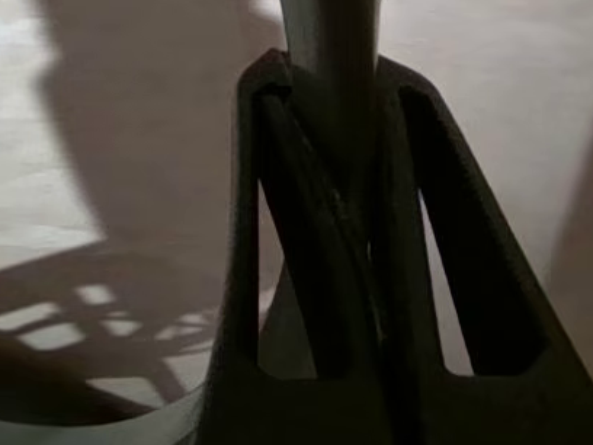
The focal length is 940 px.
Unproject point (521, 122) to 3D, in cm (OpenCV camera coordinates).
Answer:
(12.0, -5.5, 50.6)

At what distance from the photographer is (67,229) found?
1.548 ft

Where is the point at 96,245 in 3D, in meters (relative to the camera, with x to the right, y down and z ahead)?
(-0.107, 0.011, 0.494)

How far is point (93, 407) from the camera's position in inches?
25.84

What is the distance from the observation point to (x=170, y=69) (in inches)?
15.14

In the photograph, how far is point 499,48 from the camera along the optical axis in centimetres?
43.9

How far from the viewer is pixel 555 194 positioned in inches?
23.22

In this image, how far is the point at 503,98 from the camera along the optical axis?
1.564 feet

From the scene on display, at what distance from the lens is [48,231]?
18.48 inches

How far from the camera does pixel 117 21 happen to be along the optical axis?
0.351 meters

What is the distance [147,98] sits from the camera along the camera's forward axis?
0.397m

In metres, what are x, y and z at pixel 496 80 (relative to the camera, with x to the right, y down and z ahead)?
(0.098, -0.071, 0.461)
